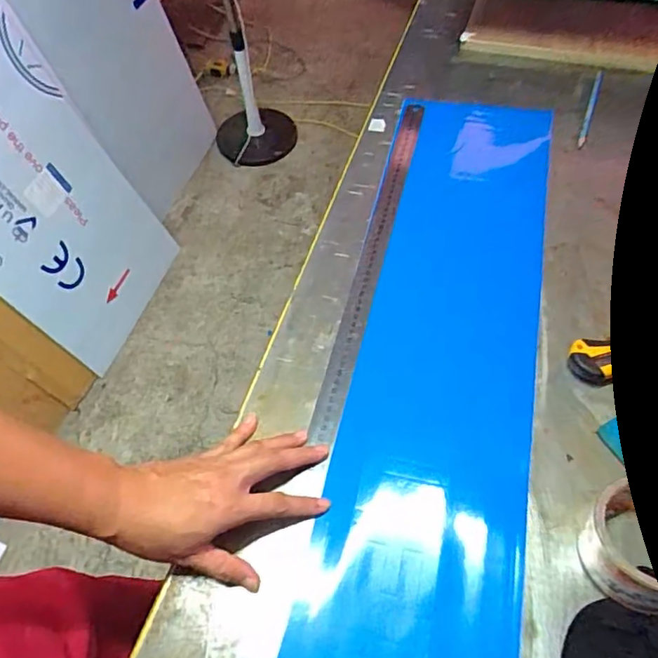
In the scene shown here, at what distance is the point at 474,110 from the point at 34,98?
103.6 cm

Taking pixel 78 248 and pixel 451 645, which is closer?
pixel 451 645

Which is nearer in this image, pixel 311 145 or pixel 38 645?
pixel 38 645

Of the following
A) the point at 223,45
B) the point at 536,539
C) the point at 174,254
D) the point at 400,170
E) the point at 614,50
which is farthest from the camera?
the point at 223,45

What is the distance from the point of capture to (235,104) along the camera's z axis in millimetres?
2080

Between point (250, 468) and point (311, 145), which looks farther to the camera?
point (311, 145)

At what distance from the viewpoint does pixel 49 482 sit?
14.88 inches

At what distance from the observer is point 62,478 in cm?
38.6

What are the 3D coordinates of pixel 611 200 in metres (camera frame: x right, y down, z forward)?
(0.326, -0.148, 0.645)

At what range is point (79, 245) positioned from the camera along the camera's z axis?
1361 mm

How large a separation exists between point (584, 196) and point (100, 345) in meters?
1.16

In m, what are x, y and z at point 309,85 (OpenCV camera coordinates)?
(-0.071, -0.899, 2.066)

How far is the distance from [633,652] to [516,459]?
0.526 feet

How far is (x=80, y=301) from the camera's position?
4.472 feet

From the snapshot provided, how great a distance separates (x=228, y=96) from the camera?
82.04 inches

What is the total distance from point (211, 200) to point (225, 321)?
438mm

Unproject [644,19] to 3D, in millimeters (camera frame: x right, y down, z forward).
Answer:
(426, -419, 755)

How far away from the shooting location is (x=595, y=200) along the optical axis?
0.65m

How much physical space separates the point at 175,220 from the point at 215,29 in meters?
0.87

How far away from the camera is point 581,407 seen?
0.52m

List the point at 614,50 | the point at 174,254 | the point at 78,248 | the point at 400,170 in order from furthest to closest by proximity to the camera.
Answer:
the point at 174,254
the point at 78,248
the point at 614,50
the point at 400,170

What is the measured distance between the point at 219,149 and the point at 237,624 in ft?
5.33

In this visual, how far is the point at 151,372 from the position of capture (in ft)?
4.69
